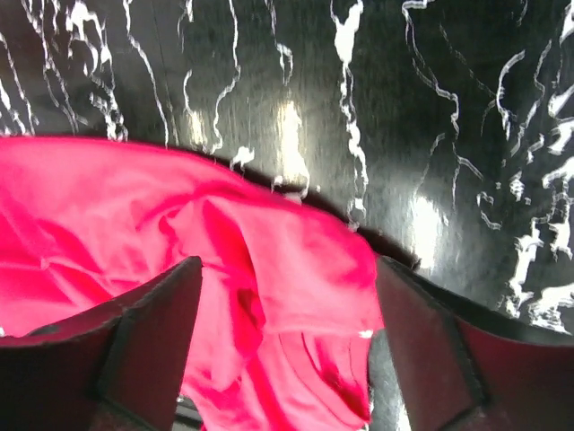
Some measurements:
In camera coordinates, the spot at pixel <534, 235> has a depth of 19.8 cm.
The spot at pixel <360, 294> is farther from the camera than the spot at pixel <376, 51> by 3.7 cm.
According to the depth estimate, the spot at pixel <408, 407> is 10.9 cm from the camera.
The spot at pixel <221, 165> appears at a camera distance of 25.2 cm.
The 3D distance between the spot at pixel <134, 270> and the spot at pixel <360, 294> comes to 20.1 cm.
